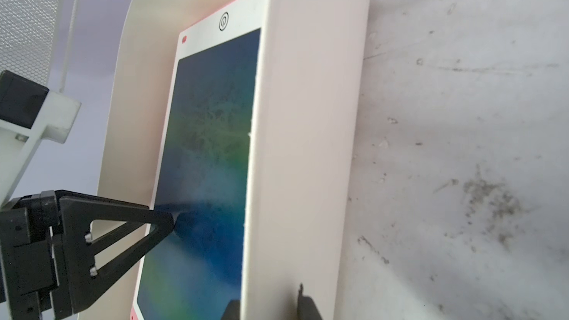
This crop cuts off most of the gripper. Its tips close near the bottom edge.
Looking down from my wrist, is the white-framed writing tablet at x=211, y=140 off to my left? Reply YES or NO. YES.
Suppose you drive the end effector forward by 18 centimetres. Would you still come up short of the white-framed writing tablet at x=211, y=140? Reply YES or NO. NO.
